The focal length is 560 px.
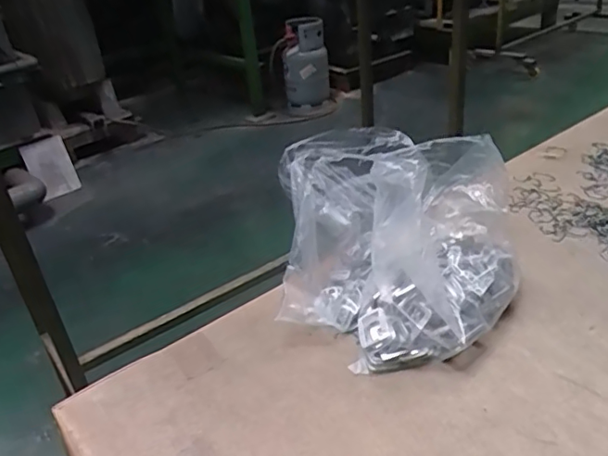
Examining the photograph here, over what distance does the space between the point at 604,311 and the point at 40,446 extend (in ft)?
5.122

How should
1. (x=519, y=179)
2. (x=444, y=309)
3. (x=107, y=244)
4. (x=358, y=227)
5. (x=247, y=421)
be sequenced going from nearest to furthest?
1. (x=247, y=421)
2. (x=444, y=309)
3. (x=358, y=227)
4. (x=519, y=179)
5. (x=107, y=244)

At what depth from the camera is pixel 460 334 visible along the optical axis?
2.060ft

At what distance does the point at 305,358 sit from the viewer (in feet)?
2.140

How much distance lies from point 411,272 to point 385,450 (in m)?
0.222

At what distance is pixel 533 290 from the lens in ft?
2.349

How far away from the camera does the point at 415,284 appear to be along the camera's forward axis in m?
0.669

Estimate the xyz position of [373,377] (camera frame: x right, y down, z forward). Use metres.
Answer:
(0.078, 0.167, 0.618)

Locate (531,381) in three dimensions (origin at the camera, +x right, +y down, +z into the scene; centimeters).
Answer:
(24.1, 16.3, 58.9)

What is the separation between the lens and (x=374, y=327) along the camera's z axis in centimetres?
64.4

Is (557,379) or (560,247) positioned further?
(560,247)

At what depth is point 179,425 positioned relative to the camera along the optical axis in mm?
587

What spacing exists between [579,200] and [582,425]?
491 mm

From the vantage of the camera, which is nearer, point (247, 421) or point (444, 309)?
point (247, 421)

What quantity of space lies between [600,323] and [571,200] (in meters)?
0.327

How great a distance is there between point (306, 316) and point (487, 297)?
0.220 meters

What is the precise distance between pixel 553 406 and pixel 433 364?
0.128 meters

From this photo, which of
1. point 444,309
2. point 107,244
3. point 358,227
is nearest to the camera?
point 444,309

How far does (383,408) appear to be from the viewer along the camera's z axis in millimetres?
578

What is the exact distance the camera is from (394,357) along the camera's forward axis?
2.045 feet

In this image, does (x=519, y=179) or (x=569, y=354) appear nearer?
(x=569, y=354)

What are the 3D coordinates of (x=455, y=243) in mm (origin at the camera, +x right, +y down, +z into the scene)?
(196, 20, 719)

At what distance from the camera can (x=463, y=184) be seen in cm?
72.7
